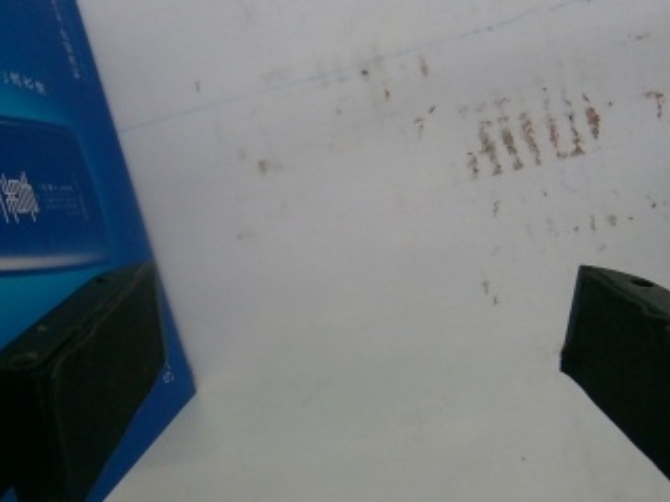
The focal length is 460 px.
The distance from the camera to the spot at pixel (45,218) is 7.1 inches.
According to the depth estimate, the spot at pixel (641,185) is 9.9 inches from the camera.
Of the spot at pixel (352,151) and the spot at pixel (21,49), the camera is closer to the spot at pixel (21,49).
